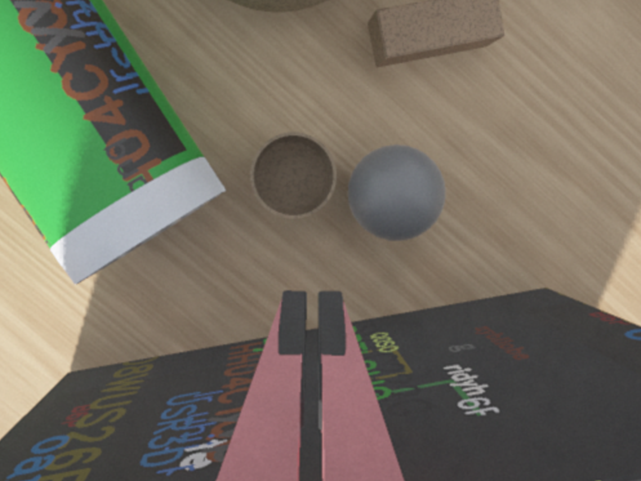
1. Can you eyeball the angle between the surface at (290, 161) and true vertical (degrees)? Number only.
90
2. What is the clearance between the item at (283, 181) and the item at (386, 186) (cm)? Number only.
0.7
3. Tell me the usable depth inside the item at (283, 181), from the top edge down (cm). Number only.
2.2
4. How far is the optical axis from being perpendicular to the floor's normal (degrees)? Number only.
81
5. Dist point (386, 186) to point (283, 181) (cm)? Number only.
4.9
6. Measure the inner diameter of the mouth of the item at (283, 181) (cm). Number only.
3.1
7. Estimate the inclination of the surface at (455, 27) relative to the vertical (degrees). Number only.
90
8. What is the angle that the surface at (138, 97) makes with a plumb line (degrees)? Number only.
35
